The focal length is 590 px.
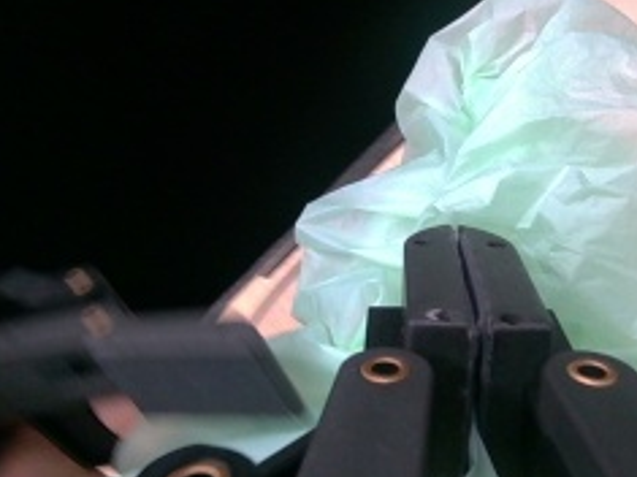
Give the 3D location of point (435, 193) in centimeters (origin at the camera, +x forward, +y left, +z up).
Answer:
(13.7, -2.8, 1.1)

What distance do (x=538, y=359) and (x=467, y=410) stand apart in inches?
0.48

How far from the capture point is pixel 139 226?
1006 millimetres

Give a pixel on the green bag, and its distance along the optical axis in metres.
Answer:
[605, 177], 0.109 metres

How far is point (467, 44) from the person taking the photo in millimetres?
157

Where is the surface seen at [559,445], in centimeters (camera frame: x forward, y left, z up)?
(6.3, -2.7, -2.3)

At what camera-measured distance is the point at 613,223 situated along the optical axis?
0.106 metres

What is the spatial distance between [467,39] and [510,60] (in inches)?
0.68

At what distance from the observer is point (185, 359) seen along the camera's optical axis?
95 mm

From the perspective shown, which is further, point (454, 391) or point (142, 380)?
point (142, 380)

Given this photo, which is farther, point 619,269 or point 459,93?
point 459,93

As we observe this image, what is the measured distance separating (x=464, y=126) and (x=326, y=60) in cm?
92.9

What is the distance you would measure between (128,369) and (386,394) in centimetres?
5.8

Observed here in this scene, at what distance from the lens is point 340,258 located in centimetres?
14.6

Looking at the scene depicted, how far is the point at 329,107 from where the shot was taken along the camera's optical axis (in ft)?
3.512

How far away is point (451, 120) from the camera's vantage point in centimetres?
14.9

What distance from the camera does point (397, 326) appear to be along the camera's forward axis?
0.088 meters

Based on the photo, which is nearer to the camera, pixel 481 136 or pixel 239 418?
pixel 239 418
